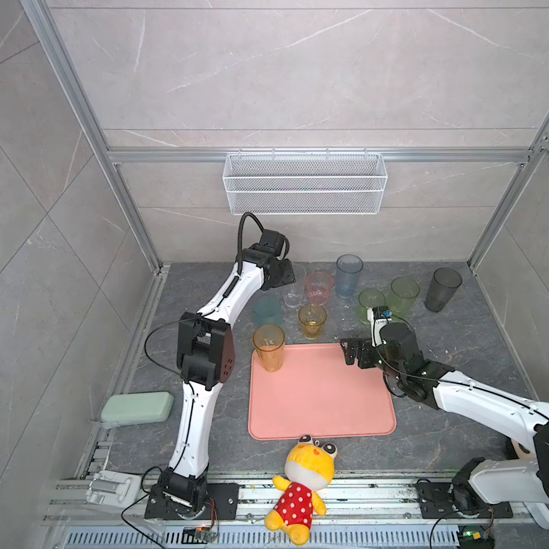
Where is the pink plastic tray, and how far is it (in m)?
(314, 387), 0.927 m
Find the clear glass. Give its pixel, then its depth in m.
(292, 300), 1.094 m
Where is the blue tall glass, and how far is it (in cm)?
(348, 269), 103.4 cm
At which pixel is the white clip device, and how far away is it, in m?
(114, 488), 0.749 m
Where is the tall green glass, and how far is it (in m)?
(404, 293), 0.998 m
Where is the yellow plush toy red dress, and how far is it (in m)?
(309, 465), 0.727 m
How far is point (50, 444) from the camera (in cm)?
76.1
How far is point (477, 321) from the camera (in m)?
1.076
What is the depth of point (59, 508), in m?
0.746
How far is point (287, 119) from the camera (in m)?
0.878
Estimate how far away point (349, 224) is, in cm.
115.4
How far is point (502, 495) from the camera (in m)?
0.585
